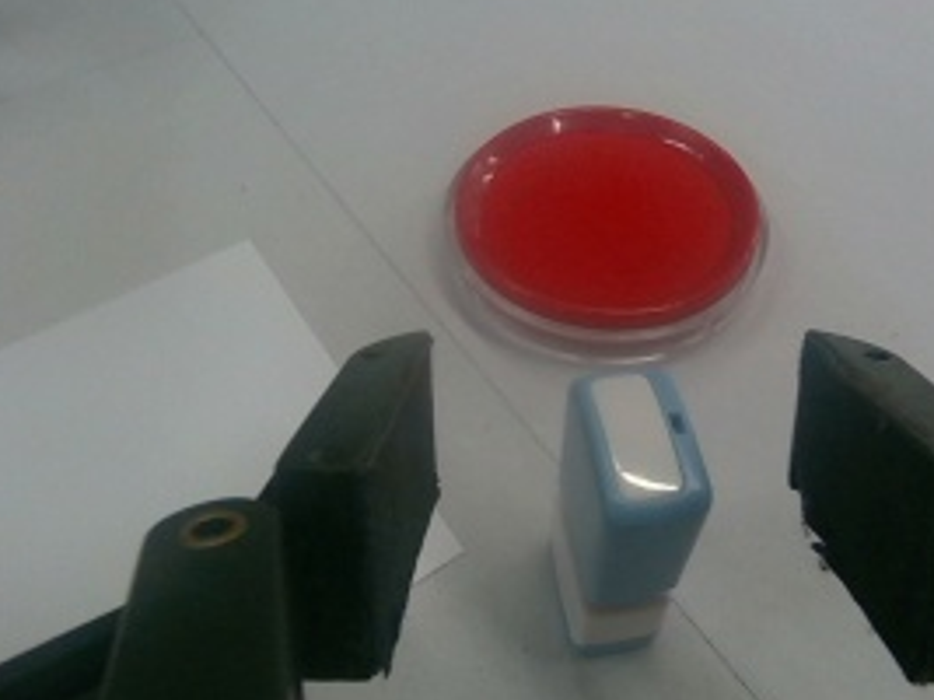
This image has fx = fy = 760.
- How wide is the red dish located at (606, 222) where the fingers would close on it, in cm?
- 7.4 centimetres
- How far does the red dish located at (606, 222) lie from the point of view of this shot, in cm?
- 18.9 centimetres
